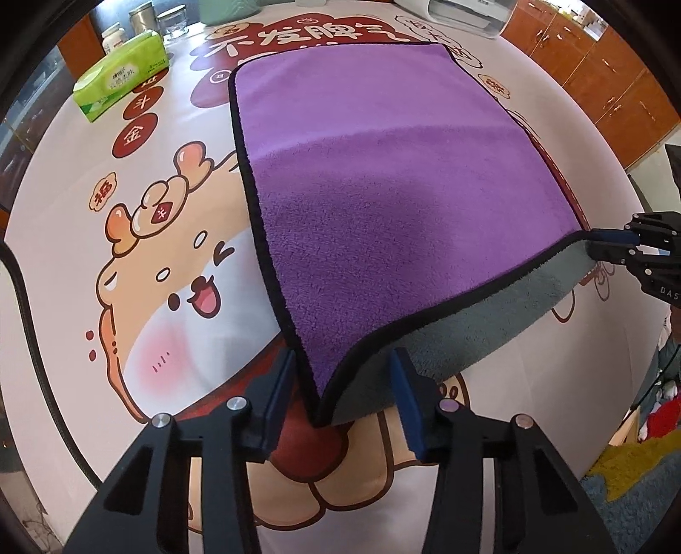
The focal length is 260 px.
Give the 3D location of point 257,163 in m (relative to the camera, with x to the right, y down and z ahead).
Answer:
(-0.053, -0.082, 0.153)

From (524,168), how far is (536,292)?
126mm

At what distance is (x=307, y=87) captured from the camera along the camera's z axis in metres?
0.178

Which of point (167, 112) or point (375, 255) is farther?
point (167, 112)

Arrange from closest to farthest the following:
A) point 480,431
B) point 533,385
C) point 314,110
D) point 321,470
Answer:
point 480,431, point 321,470, point 533,385, point 314,110

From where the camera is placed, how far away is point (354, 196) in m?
0.152

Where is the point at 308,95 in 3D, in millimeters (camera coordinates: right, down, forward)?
(-25, -162, 175)

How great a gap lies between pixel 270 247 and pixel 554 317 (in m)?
0.211

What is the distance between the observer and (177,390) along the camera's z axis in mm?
121

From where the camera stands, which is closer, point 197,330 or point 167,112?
point 197,330

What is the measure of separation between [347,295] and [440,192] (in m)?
0.097

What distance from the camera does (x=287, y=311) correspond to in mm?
134

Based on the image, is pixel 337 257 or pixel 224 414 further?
pixel 337 257

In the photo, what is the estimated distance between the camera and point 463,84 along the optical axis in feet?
0.686

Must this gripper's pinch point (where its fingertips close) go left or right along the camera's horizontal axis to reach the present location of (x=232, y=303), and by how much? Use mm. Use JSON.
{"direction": "left", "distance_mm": 58}

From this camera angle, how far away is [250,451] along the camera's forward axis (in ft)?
0.214

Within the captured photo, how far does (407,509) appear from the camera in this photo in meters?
0.113

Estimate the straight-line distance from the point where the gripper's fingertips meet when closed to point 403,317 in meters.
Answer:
0.040

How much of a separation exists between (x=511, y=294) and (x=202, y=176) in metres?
0.223

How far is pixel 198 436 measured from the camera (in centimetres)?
6.6

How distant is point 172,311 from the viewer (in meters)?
0.131

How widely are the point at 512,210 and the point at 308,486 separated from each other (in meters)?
0.233

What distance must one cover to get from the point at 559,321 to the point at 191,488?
286 millimetres

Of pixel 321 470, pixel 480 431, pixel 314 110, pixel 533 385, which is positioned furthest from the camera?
pixel 314 110

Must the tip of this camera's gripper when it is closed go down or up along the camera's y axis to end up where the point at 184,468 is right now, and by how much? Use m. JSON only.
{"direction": "down", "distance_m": 0.024}

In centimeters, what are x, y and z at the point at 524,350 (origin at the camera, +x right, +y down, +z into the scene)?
(12.8, 4.2, 14.4)

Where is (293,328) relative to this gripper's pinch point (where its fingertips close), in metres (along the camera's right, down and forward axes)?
(-0.023, -0.014, 0.001)
